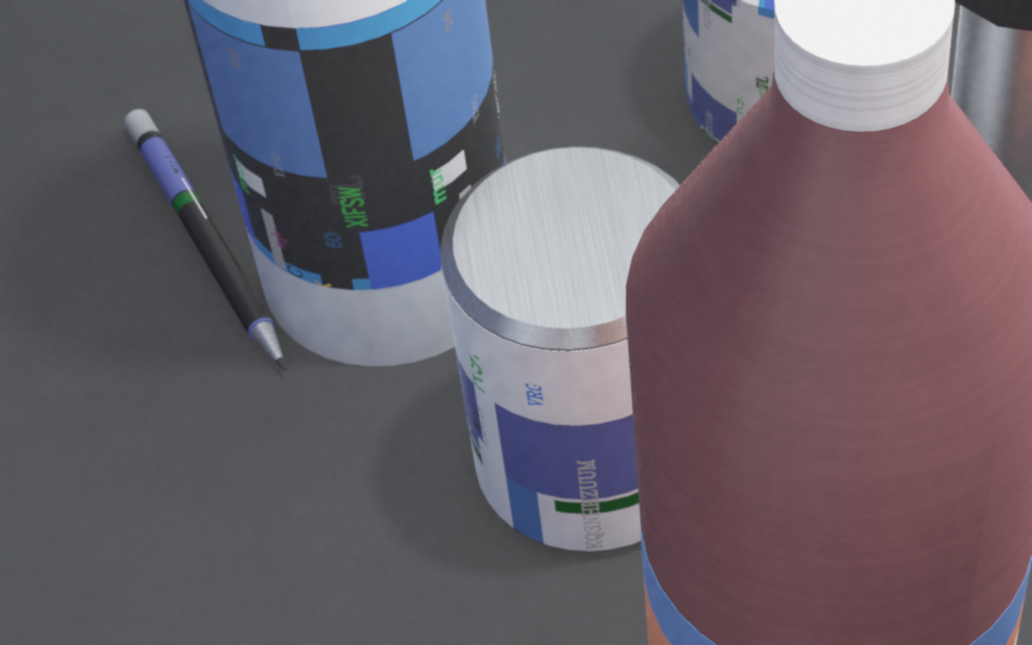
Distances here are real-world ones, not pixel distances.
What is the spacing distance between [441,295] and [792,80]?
34.1 centimetres

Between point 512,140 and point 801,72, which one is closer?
point 801,72

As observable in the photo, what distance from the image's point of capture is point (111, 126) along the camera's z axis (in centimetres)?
80.5

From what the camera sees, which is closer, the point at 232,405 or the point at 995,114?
the point at 995,114

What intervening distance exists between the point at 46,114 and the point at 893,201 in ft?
1.62

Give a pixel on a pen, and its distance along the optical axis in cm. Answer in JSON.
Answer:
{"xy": [204, 234], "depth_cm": 75.6}

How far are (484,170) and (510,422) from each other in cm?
9.7

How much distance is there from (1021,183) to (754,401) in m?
0.24

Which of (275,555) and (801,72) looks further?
(275,555)

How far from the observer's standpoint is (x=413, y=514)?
2.256 ft

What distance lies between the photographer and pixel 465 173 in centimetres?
67.5

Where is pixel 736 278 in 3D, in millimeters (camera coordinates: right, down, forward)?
(40, -8, 401)

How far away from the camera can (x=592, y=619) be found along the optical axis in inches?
25.94

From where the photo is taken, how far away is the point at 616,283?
59.7cm

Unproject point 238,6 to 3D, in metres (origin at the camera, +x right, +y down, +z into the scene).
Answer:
(-0.077, -0.087, 0.605)

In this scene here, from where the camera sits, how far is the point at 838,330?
39.4 centimetres

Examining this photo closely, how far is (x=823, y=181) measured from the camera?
383 millimetres

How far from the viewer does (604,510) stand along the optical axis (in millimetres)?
651
